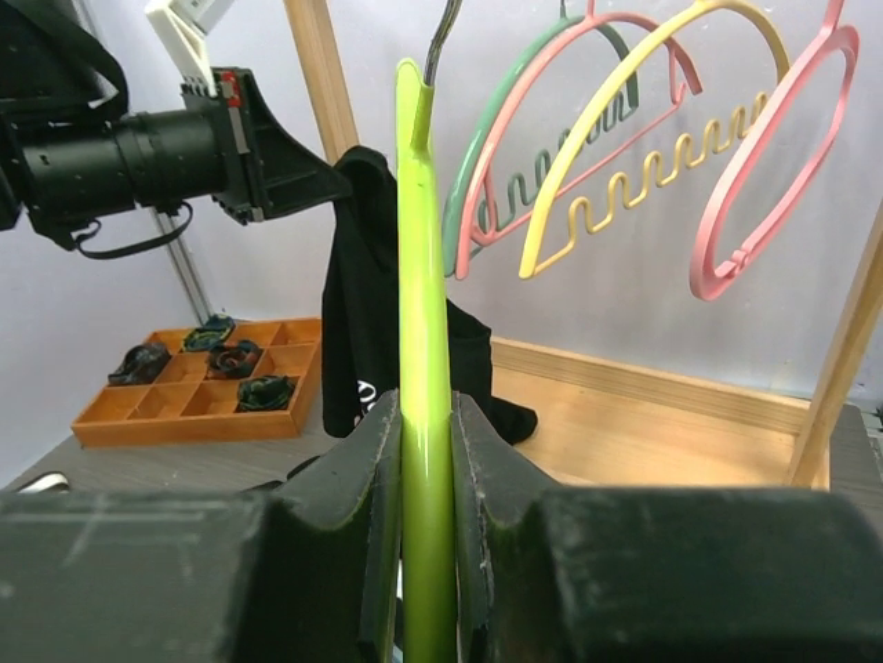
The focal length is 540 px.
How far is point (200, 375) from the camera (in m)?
0.898
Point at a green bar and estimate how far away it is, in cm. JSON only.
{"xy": [428, 473], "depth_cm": 11.2}
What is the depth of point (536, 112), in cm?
68.8
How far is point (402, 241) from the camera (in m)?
0.145
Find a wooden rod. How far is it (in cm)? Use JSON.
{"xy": [860, 314], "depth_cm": 43.4}
